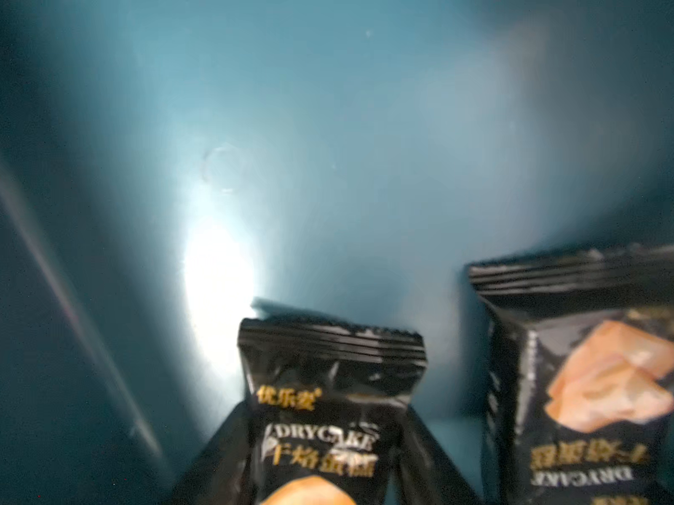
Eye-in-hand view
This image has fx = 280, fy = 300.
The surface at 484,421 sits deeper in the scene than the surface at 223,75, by 23 millimeters.
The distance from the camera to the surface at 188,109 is 72 millimeters.
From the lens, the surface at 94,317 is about 87 millimeters away.
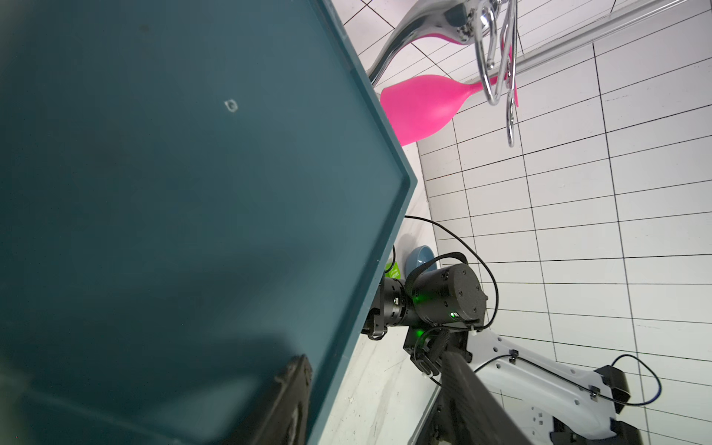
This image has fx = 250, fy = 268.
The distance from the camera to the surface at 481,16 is 221 millimeters.
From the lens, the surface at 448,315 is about 249 millimeters away.
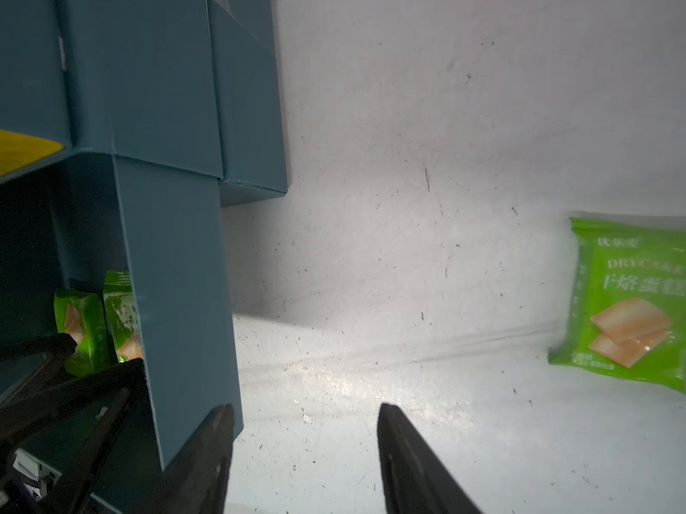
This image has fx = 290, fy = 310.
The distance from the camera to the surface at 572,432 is 185 millimeters.
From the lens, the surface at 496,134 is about 184 millimeters away.
